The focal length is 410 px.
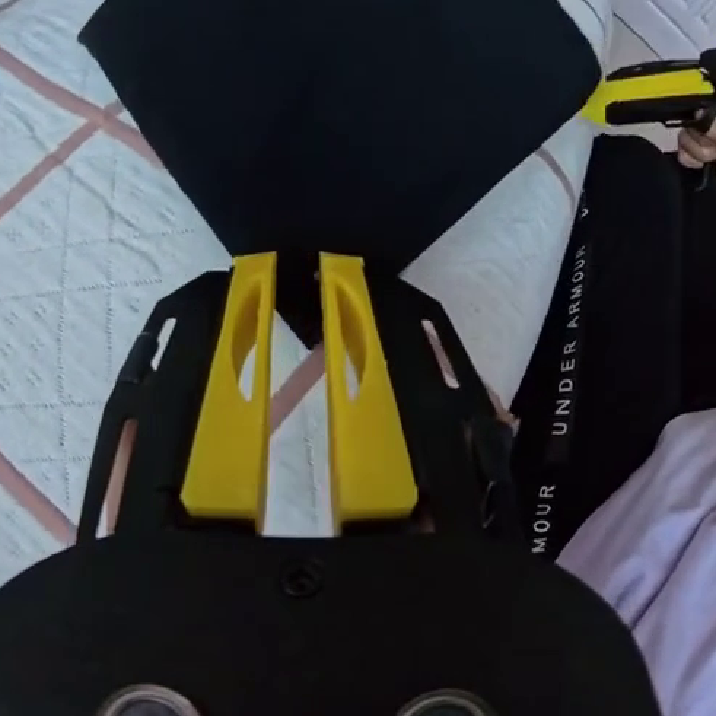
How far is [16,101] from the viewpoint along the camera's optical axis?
0.196m

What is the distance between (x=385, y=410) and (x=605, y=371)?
39.1cm

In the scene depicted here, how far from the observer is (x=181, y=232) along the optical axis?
0.223 meters

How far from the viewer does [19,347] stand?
0.189m

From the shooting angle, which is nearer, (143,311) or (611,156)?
(143,311)

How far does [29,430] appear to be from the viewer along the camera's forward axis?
7.32 inches

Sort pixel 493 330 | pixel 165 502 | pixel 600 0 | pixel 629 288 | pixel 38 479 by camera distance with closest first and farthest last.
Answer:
pixel 165 502
pixel 38 479
pixel 493 330
pixel 629 288
pixel 600 0

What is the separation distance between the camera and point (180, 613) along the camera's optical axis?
0.048m

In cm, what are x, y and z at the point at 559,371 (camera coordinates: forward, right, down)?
(41.2, 21.1, 2.1)

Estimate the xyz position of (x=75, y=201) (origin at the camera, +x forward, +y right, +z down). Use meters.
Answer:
(0.206, -0.181, -0.094)

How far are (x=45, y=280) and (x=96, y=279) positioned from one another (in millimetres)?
35

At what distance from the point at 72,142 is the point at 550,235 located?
0.381 metres

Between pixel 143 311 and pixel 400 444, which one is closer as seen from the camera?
pixel 400 444

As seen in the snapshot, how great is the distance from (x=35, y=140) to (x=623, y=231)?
0.585m

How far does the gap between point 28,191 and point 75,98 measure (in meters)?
0.086

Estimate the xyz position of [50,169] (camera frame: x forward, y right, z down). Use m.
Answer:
(0.203, -0.207, -0.120)

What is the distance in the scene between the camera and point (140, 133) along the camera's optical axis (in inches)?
8.75

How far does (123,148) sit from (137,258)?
86mm

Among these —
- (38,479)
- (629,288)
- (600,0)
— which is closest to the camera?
(38,479)

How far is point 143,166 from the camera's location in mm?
221

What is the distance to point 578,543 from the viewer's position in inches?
13.39

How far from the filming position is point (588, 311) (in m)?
0.411

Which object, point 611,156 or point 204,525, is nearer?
point 204,525
